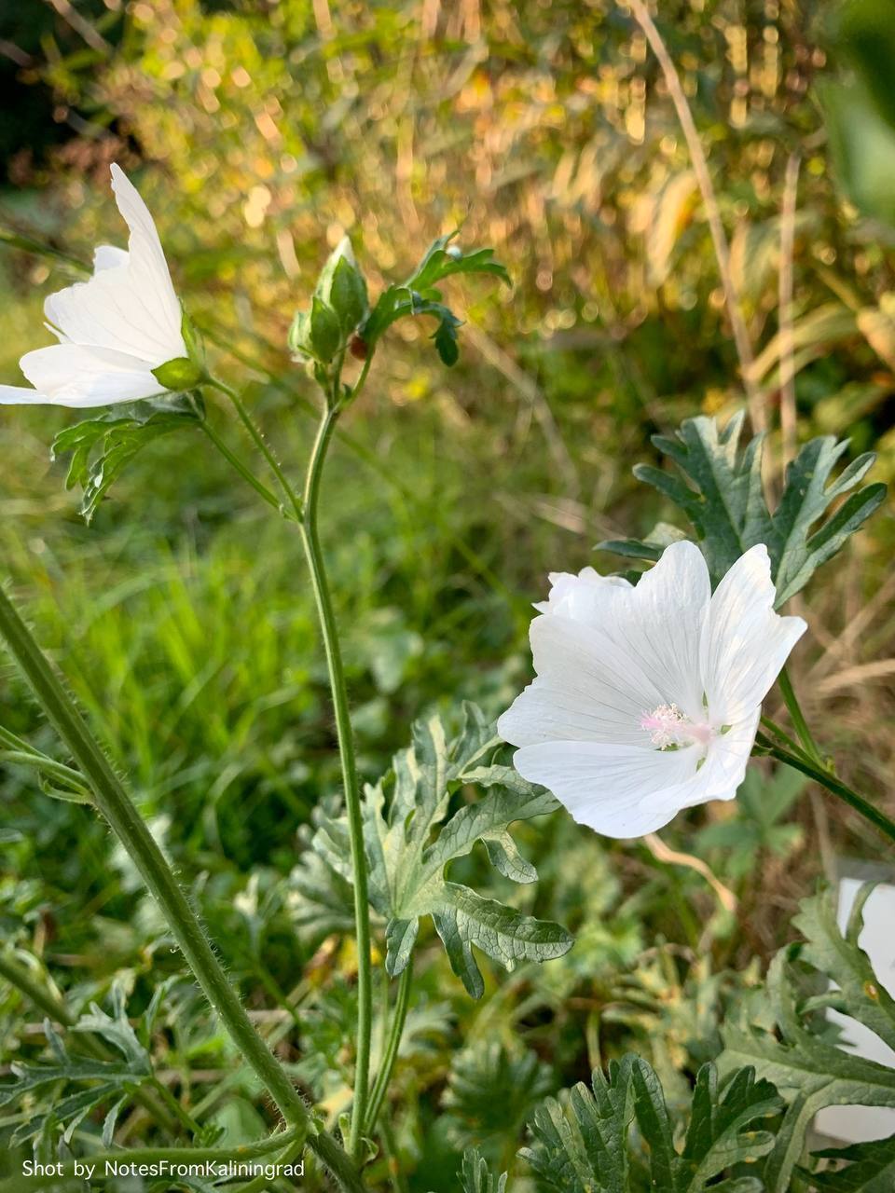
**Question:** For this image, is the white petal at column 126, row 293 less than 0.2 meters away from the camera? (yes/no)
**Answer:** No.

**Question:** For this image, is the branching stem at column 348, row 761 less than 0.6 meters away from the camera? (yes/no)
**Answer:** Yes.

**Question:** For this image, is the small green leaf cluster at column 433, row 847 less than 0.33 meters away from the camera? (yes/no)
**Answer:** Yes.

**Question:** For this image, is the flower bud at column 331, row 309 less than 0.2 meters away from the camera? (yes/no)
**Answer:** No.

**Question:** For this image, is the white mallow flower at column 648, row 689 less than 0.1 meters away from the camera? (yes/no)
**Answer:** No.

